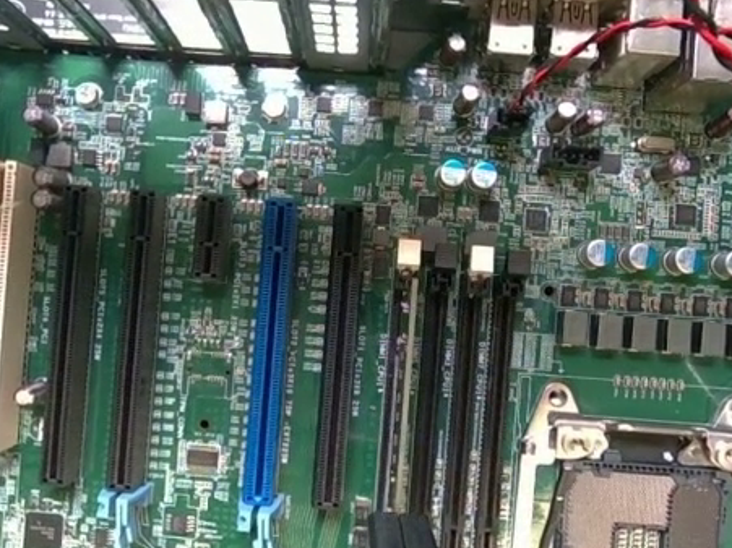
Using depth, how far is the CPU socket at <641, 524> from the spot at <432, 94>, in inches? A rough figure will do. Leave out the unit. 6
Estimate how far from the lens the spot at <646, 138> is. (Unit: inches) A rough figure will do. Leave out the unit. 8
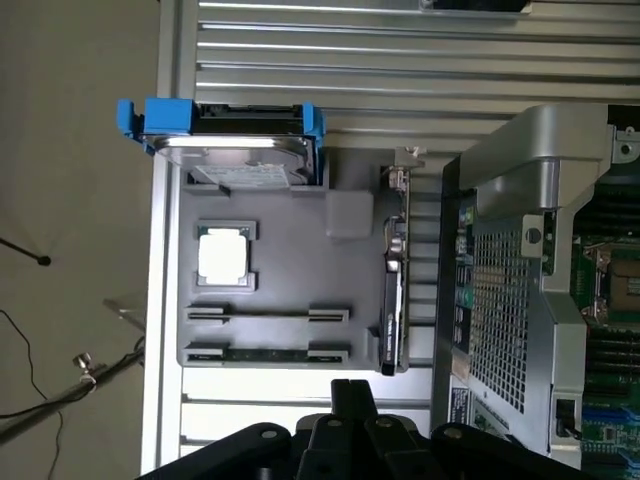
Using depth, how far is the upright card at <395, 280> from the hard drive at <235, 150>, in inches? A rough figure will do. Leave out the unit. 6
Estimate how far from the lens the spot at <562, 243> is. (Unit: inches) A rough figure will do. Leave out the unit. 9
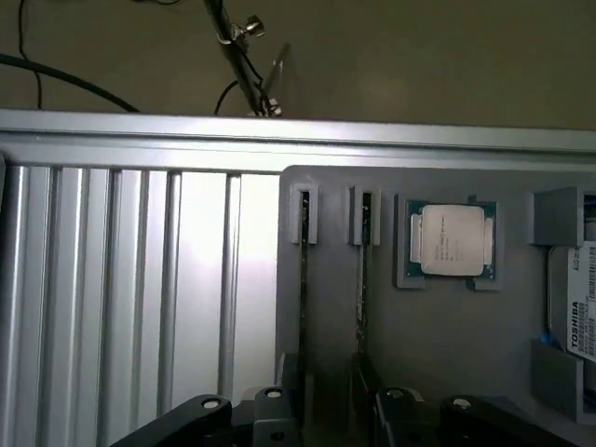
Using depth, how far is the table at <130, 298> from the grey tray at <333, 279>, in inches? A rough figure will do. Leave out the unit. 5
Estimate how far from the lens the table at <130, 298> is. (Unit: inches) A rough figure will do. Leave out the unit. 10
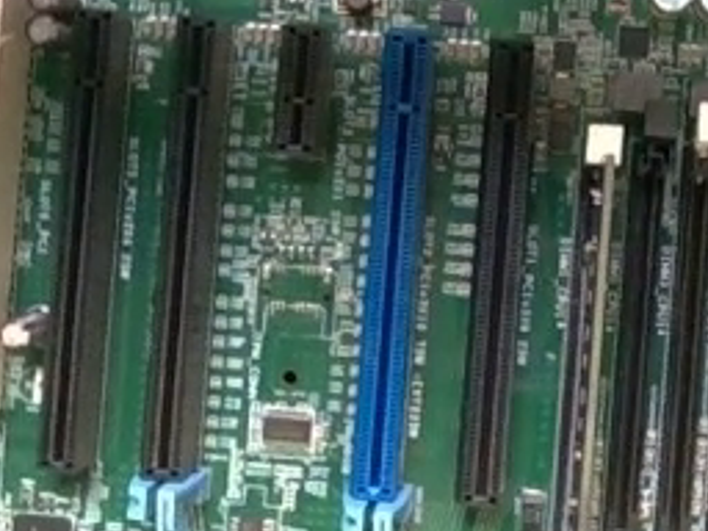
Using depth, how far is the ram at <595, 294> from the spot at <131, 266>, in inches? A rough figure will do. Leave out the unit. 4
Estimate how far from the lens the ram at <595, 294> is. (Unit: inches) A rough figure will do. Leave out the unit. 8
